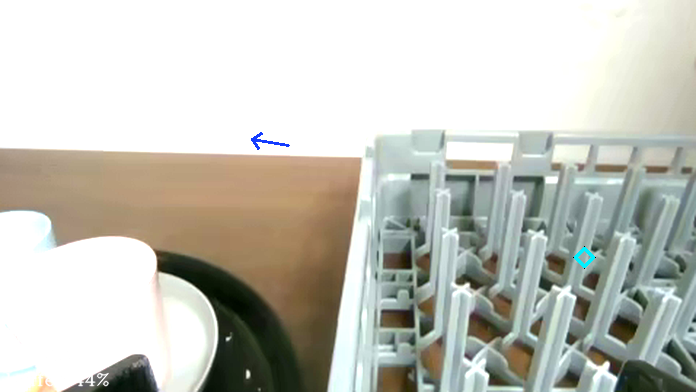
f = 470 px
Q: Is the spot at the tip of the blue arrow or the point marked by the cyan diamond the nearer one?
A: the point marked by the cyan diamond
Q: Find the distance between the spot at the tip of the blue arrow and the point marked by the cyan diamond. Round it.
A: 44cm
